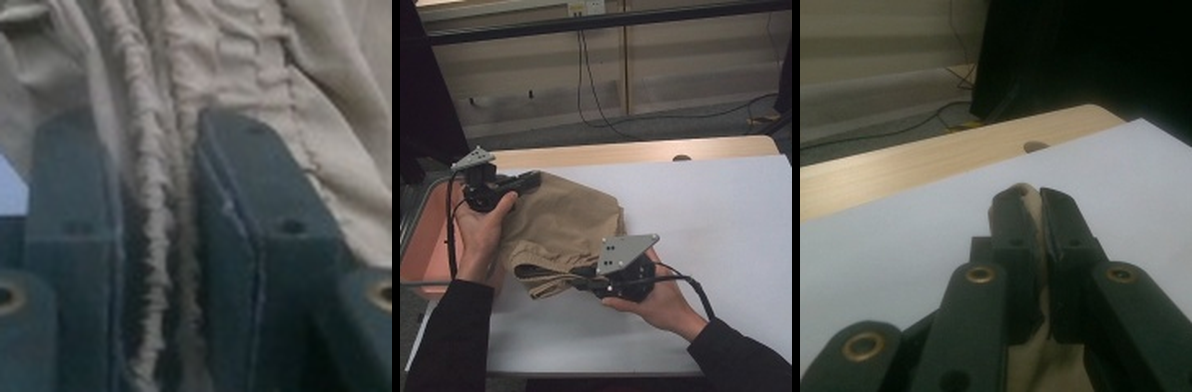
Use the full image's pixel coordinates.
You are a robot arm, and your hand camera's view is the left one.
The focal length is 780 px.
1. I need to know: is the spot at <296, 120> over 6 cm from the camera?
yes
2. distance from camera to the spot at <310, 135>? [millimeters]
132 mm
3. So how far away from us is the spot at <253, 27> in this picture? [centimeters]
13.1 cm
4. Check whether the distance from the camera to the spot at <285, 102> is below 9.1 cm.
no
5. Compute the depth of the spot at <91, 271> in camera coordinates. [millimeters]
76 mm
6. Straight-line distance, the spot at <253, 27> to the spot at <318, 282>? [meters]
0.064 m
